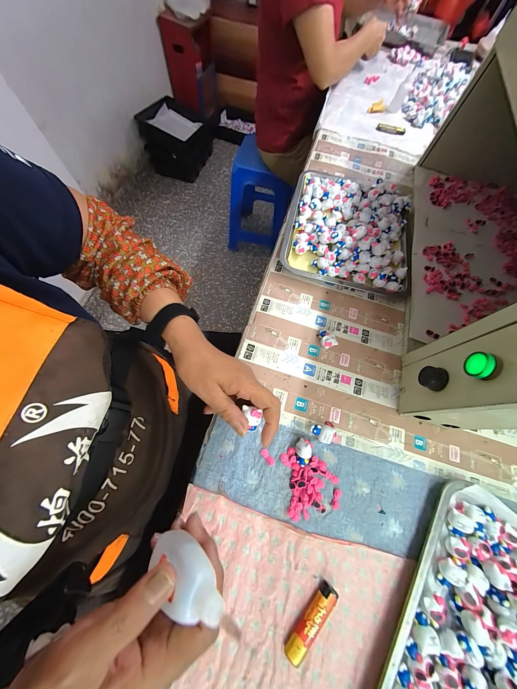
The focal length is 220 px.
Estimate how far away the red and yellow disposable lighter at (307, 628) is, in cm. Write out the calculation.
Edges: (331, 585), (288, 660)
Actual size ≈ 10.1 cm
Apparent size = √((331 − 288)² + (660 − 585)²) = 86 px
Depth = focal length × actual size ÷ apparent size = 220 × 10.1 ÷ 86 = 25.8 cm
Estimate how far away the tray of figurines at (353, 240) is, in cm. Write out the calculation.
Edges: (285, 232), (406, 232)
Actual size ≈ 26.4 cm
Apparent size = 406 − 285 = 121 px
Depth = focal length × actual size ÷ apparent size = 220 × 26.4 ÷ 121 = 48.0 cm
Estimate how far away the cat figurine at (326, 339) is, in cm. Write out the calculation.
Edges: (322, 330), (329, 348)
Actual size ≈ 3.4 cm
Apparent size = √((329 − 322)² + (348 − 330)²) = 19 px
Depth = focal length × actual size ÷ apparent size = 220 × 3.4 ÷ 19 = 39.4 cm
